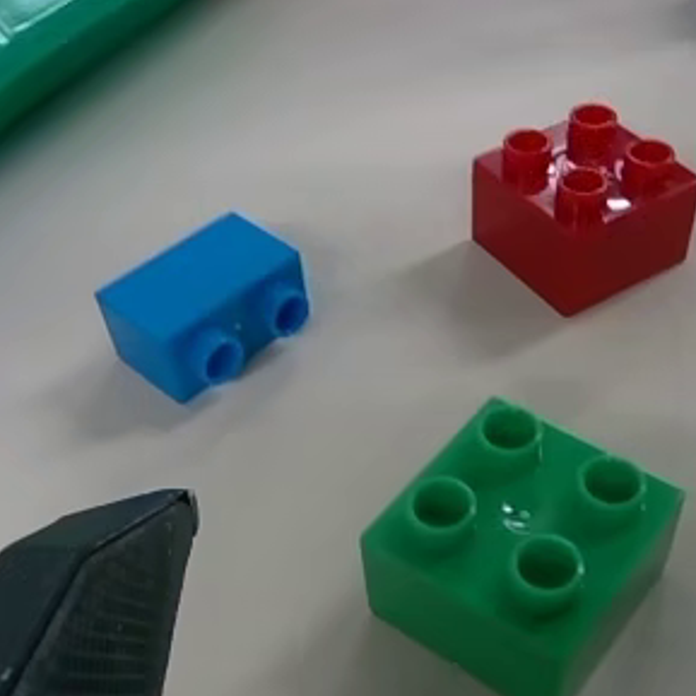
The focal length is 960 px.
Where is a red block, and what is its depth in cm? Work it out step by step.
Pixel: (584, 203)
Endpoints: (490, 250), (675, 157)
Span in pixels = √((675 - 490)² + (250 - 157)²) = 207 px
Actual span ≈ 3.9 cm
Depth = focal length · actual span / span in pixels = 960 · 3.9 / 207 = 18.1 cm
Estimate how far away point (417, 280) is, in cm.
18.5
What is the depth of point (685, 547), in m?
0.14
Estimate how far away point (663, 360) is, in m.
0.17
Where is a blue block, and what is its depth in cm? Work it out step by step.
Pixel: (225, 292)
Endpoints: (124, 359), (298, 255)
Span in pixels = √((298 - 124)² + (359 - 255)²) = 203 px
Actual span ≈ 3.5 cm
Depth = focal length · actual span / span in pixels = 960 · 3.5 / 203 = 16.6 cm
